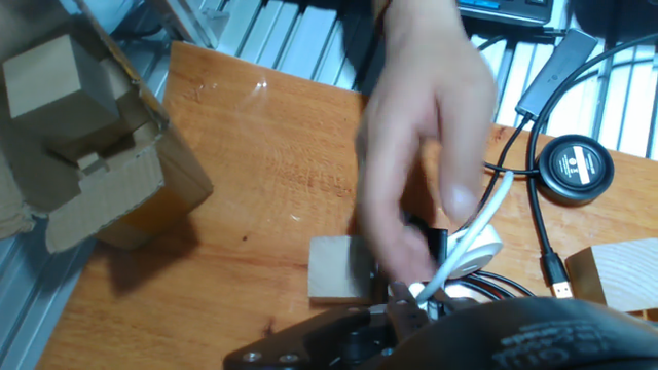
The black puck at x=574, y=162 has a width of 5.9 centimeters.
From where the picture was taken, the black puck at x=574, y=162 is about 39.5 centimeters away.
